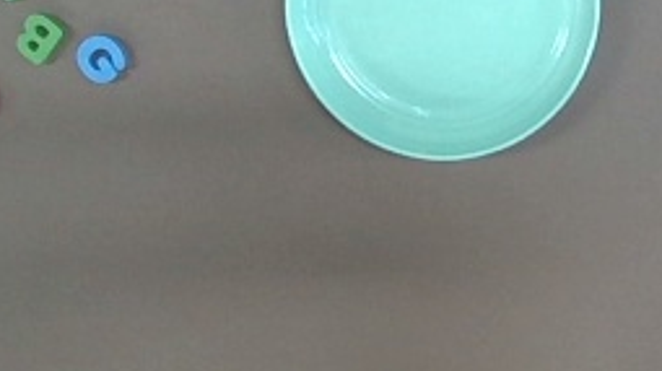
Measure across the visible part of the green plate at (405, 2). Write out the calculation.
Real span ≈ 19.7 cm
Edge pixels: (286, 2), (598, 2)
Span in the image = 598 - 286 = 312 px
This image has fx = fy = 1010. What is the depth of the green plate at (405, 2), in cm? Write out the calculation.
Distance from the camera = focal length * real span / span in the image = 1010 * 19.7 / 312 = 63.8 cm
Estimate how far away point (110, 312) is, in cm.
71.7
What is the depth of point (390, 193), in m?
0.69
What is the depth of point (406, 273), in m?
0.70
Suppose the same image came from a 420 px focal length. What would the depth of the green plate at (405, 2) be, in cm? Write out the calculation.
Distance from the camera = focal length * real span / span in the image = 420 * 19.7 / 312 = 26.5 cm
